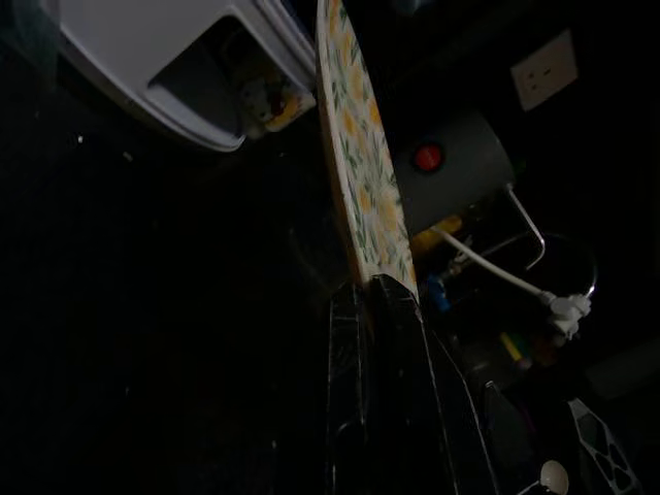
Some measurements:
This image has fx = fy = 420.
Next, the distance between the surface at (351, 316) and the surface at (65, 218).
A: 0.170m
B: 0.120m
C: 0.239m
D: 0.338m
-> A
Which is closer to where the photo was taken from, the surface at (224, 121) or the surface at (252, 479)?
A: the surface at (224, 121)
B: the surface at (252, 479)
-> B
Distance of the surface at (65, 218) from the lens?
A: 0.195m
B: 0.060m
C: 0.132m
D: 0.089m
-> A
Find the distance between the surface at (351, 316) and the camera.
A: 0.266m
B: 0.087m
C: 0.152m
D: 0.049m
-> B
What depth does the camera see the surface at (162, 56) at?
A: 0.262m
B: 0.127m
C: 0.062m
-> A
